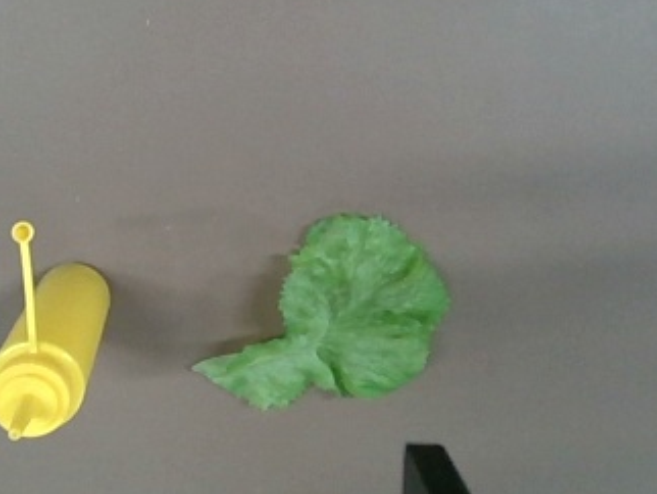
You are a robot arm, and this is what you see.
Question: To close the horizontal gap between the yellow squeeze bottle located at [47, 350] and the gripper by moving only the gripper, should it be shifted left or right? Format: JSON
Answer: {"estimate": "left"}

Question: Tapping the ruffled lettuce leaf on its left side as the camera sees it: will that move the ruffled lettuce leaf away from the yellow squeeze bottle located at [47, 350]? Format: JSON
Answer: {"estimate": "yes"}

